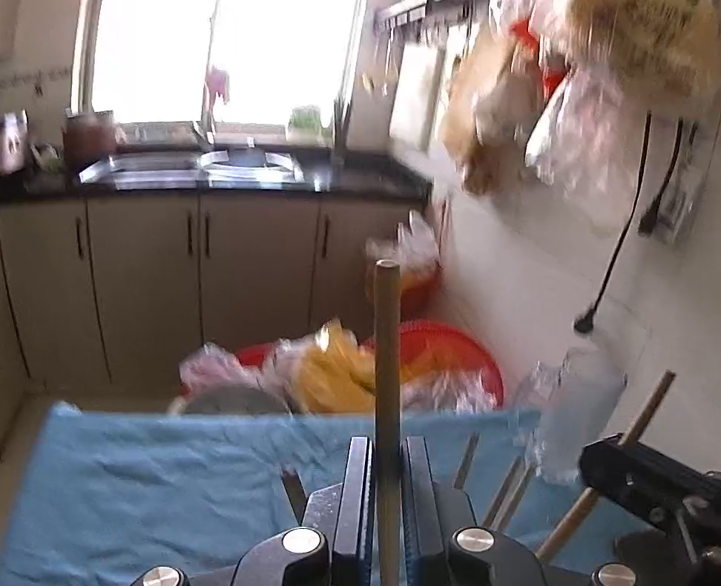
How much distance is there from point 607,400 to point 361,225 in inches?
41.88

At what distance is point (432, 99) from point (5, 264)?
1499 millimetres

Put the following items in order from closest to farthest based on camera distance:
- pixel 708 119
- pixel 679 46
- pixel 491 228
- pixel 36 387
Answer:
pixel 679 46 < pixel 708 119 < pixel 491 228 < pixel 36 387

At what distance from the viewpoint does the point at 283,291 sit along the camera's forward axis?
1.459m

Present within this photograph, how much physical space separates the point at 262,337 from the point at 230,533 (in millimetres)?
1169

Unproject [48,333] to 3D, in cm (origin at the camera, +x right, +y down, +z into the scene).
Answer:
(-109.9, 11.5, 132.7)

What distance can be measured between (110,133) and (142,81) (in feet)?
1.041

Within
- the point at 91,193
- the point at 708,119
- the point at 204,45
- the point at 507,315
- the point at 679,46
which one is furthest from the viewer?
the point at 204,45

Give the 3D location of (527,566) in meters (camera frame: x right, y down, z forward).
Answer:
(0.029, 0.047, 0.065)

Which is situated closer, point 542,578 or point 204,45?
point 542,578

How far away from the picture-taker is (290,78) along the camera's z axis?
1.738 m

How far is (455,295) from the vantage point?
121.9 cm

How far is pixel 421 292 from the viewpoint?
4.309ft

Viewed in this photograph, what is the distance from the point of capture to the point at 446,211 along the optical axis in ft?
4.206

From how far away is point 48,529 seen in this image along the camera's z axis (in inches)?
12.48

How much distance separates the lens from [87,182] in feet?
3.985

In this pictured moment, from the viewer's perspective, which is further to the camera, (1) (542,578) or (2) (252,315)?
(2) (252,315)

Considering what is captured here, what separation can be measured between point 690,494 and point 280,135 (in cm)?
190.8

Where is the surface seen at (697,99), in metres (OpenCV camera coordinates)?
(0.402, -0.249, 0.407)

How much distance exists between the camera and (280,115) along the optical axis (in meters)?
1.801

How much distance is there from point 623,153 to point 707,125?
0.148 meters

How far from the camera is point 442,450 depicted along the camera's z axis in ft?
1.697

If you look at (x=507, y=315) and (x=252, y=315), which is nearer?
(x=507, y=315)
